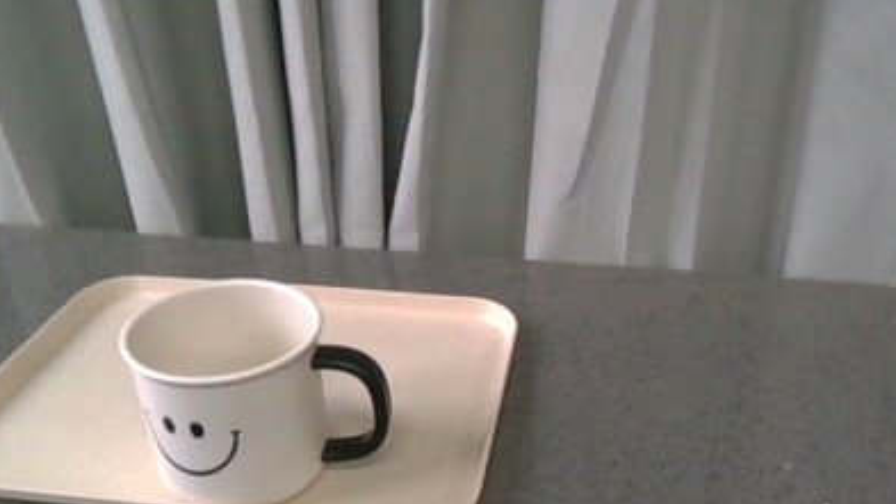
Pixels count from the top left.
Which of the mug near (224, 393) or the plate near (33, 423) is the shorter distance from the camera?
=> I'd say the mug.
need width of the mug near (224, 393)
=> 0.105m, roughly.
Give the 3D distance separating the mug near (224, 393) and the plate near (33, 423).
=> I'd say 0.186m.
